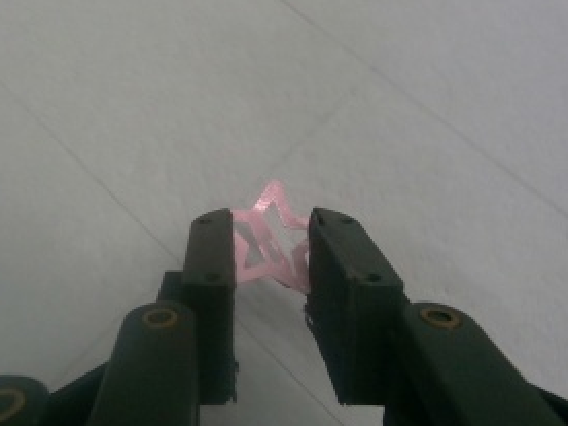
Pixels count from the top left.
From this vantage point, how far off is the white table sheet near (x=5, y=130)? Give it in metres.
0.141 m
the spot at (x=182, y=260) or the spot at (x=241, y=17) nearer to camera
the spot at (x=182, y=260)
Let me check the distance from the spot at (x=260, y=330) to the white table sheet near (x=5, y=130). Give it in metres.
0.107 m
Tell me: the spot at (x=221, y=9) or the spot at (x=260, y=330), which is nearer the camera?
the spot at (x=260, y=330)
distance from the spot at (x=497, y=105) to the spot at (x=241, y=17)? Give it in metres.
0.093 m
